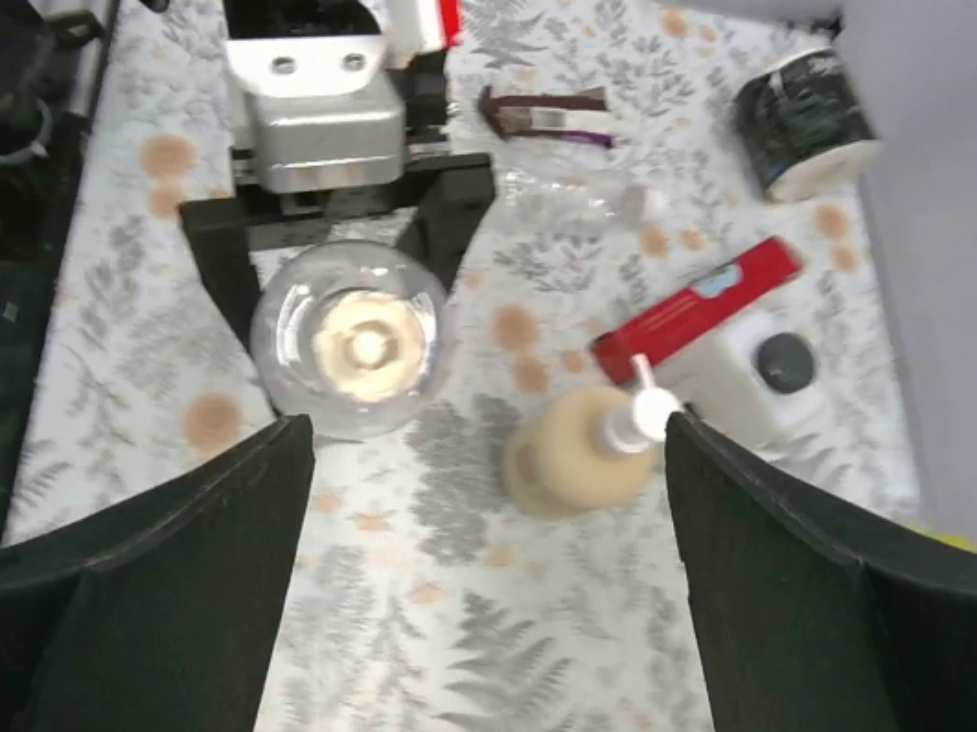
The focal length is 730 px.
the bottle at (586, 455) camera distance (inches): 16.9
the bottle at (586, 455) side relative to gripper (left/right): right
